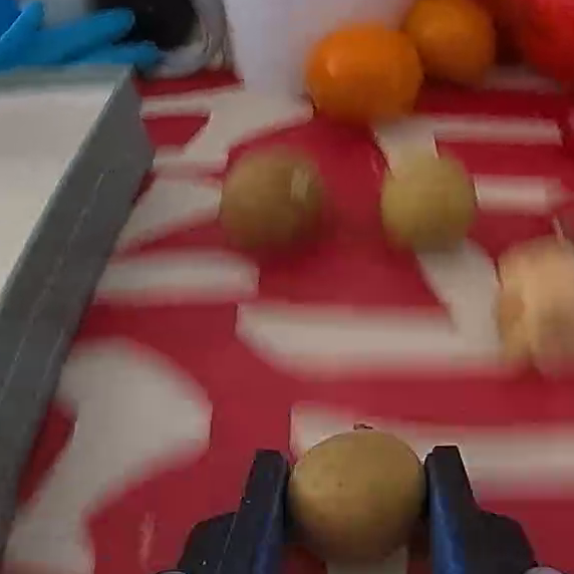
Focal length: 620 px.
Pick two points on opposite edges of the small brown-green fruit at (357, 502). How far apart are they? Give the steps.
Actual span ≈ 2.5 cm
Edge pixels: (357, 427), (357, 564)
Apparent span = 564 - 427 = 137 px
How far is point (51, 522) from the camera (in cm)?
12.2
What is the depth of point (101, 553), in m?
0.119
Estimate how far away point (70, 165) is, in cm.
13.8
